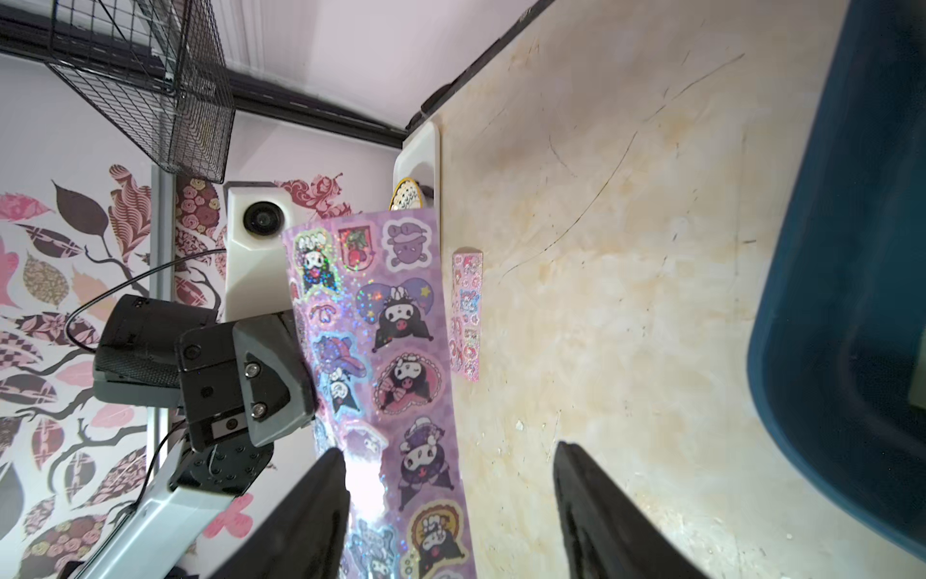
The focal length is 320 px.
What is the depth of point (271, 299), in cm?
21.0
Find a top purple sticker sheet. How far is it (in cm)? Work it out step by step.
Pixel: (364, 262)
Opposite edges: (319, 407), (451, 392)
Size in pixels = √((451 − 319)² + (407 − 392)²) = 133 px
True size ≈ 5.5 cm
Depth = focal length × true size / size in pixels = 320 × 5.5 / 133 = 13.2 cm
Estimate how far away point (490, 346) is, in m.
0.426
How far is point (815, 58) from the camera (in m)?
0.178
